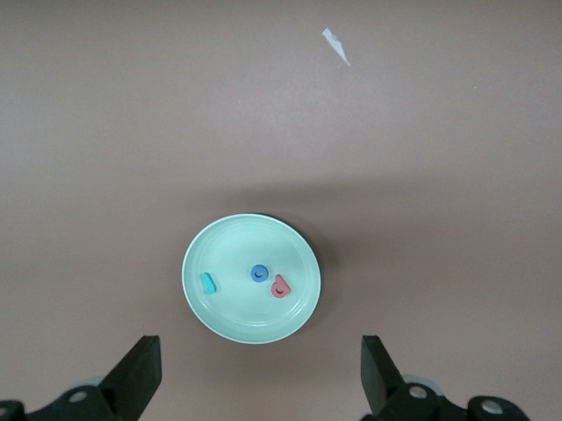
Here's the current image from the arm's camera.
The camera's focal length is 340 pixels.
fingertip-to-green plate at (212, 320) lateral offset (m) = left by 0.097
